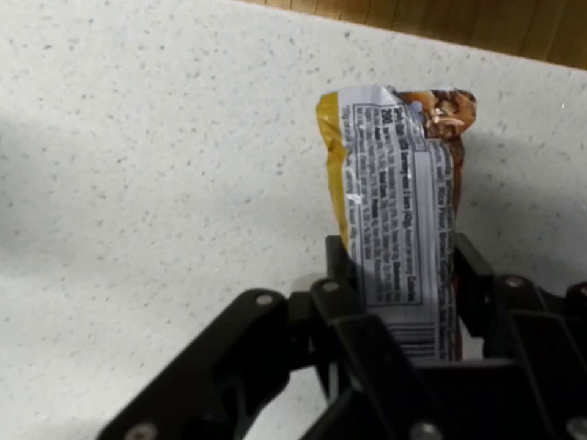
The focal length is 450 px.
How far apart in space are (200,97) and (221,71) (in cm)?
1.7

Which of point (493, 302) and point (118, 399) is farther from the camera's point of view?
point (118, 399)

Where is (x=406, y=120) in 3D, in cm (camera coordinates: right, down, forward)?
(3.6, -3.2, 14.0)

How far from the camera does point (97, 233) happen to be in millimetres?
261

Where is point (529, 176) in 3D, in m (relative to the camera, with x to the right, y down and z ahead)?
(0.117, -0.021, 0.216)

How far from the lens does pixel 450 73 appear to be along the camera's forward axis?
0.681 ft

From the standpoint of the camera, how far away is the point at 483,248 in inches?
9.05

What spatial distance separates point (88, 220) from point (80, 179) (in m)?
0.024

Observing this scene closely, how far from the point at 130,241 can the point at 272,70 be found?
0.125 meters

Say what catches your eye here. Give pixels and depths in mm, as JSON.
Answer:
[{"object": "snack-bar packet", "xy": [397, 201], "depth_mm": 138}]

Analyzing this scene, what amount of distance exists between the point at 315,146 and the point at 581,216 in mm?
138

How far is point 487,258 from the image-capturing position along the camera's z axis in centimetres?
23.1

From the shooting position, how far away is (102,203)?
255mm

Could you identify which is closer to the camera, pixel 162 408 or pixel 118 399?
pixel 162 408

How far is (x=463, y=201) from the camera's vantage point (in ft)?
0.737

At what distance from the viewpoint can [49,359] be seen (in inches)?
11.56

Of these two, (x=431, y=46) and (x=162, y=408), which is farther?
(x=431, y=46)

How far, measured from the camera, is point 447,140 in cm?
13.9
